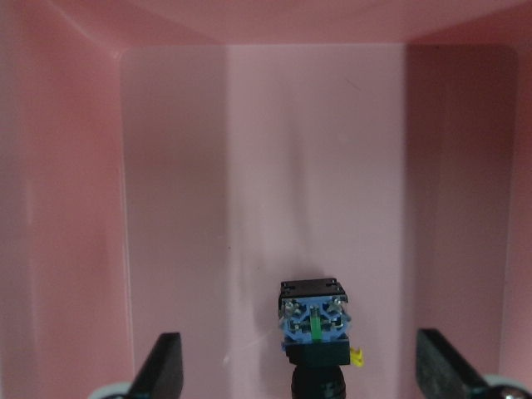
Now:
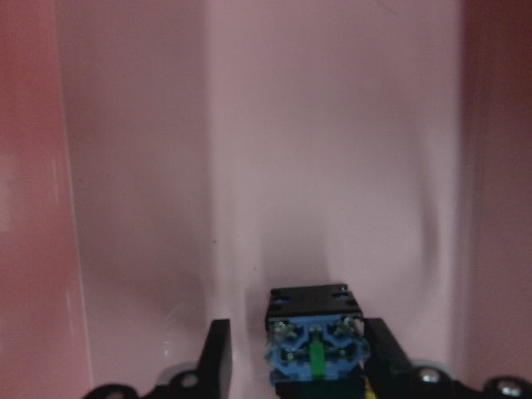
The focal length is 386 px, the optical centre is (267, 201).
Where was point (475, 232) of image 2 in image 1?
[418, 241]
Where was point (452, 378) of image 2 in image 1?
on the gripper
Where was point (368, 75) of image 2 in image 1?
[341, 130]
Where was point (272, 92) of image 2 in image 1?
[273, 141]
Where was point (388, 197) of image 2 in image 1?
[355, 216]
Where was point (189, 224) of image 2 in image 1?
[211, 234]
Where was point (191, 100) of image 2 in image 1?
[215, 145]
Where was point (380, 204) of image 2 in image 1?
[349, 221]
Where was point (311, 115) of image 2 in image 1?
[300, 157]
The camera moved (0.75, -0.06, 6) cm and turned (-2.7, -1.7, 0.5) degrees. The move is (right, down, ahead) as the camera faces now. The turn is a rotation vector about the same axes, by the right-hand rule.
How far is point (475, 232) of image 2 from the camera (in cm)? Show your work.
In image 1: (418, 241)
Lens distortion: small
Corrected for the turn = (418, 241) rotated by (2.7, 1.7, -0.5) degrees = (431, 222)
Parallax in x = 431 - 475 = -44 px
Pixels from centre = 431 - 267 = 164 px
Depth = (focal length · move right - pixels from centre · move ahead) / parallax = (386 · 0.75 - 164 · 6) / (-44) = (289.5 - 984) / (-44) = -694.5 / (-44) = 15.8 cm
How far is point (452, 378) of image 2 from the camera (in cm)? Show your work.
In image 1: it moves with the camera, so can't triangulate
Depth ≈ 11.3 cm
